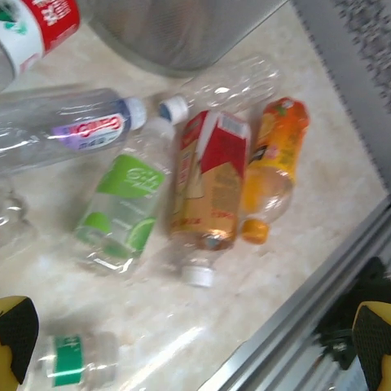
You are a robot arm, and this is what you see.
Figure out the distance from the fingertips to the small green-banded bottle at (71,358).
About 17cm.
